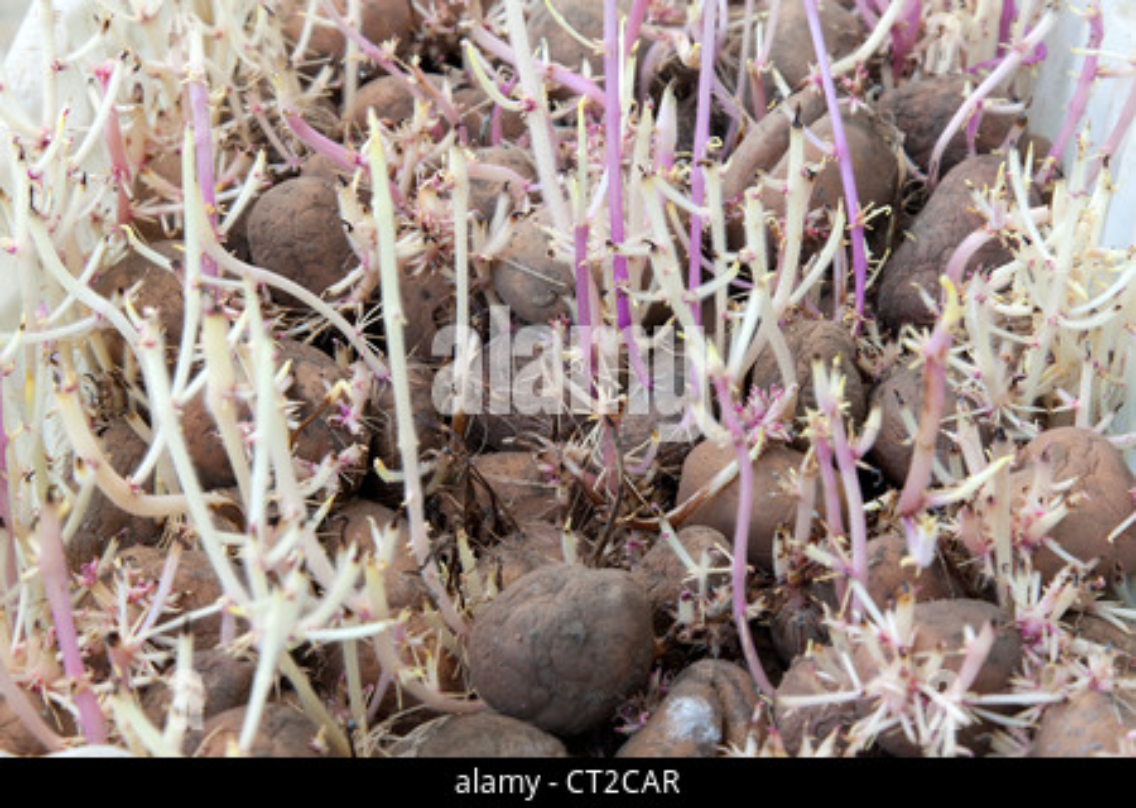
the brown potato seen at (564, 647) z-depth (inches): 28
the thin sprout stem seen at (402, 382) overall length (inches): 7
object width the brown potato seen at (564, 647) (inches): 2
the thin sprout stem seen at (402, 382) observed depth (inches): 28
